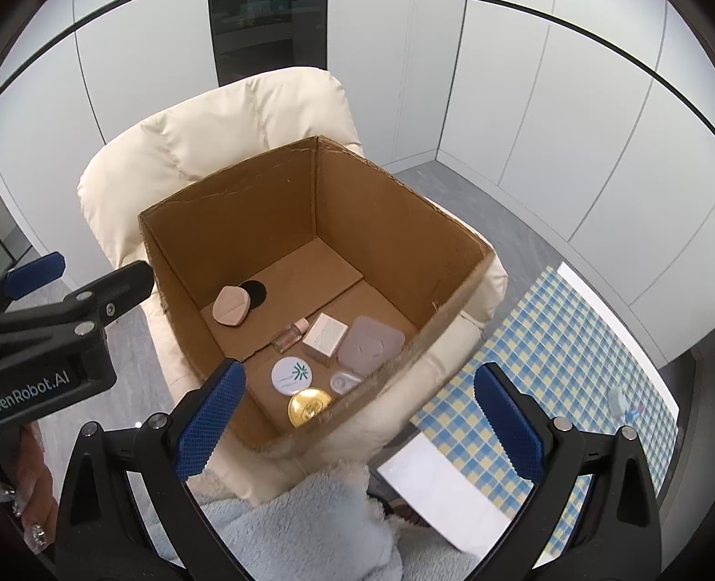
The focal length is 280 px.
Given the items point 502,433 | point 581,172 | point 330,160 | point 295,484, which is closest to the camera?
point 502,433

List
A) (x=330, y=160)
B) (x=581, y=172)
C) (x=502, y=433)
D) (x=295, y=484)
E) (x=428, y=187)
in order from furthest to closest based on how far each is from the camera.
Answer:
(x=428, y=187) > (x=581, y=172) > (x=330, y=160) > (x=295, y=484) > (x=502, y=433)

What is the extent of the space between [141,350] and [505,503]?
1.120 metres

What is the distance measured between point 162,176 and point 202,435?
41.4 centimetres

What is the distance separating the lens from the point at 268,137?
16.77 inches

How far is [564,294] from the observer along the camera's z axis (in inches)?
17.19

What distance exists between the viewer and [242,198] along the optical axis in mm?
351

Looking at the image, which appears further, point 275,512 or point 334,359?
point 334,359

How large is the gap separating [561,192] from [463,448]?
3.950 feet

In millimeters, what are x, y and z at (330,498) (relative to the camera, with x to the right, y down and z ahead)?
(-28, 213, 228)

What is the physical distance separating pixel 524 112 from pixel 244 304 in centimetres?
130.4

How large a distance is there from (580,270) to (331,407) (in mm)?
1425

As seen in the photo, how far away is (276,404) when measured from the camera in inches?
13.83

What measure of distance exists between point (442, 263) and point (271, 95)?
0.399m

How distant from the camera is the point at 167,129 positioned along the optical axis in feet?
1.014

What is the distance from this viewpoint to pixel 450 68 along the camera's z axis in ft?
3.274

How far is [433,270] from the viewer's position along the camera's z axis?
338 mm

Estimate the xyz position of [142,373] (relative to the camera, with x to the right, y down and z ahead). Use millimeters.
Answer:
(-751, 296, 740)

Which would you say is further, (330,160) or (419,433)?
(330,160)

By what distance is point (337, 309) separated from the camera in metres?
0.445

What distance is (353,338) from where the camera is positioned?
39.1cm

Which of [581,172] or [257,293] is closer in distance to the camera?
[257,293]

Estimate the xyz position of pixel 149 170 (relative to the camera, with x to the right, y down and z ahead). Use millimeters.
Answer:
(-309, -175, 303)
